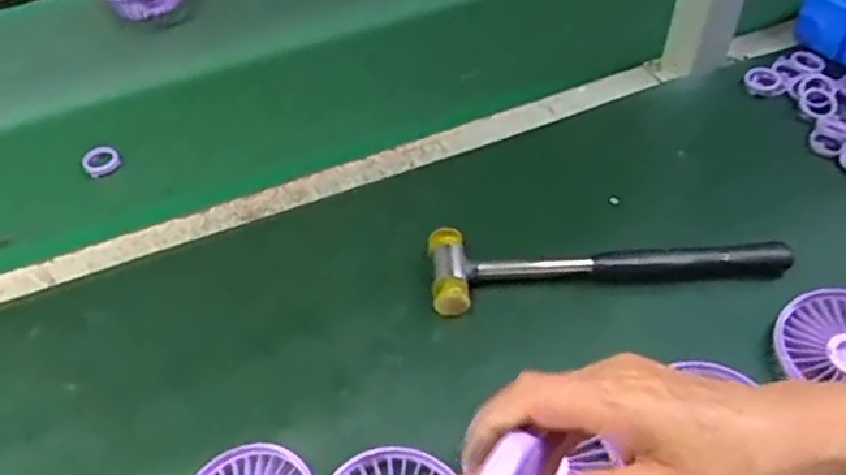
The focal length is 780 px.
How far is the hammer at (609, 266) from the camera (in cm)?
53.8
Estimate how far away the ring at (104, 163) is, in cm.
65.0
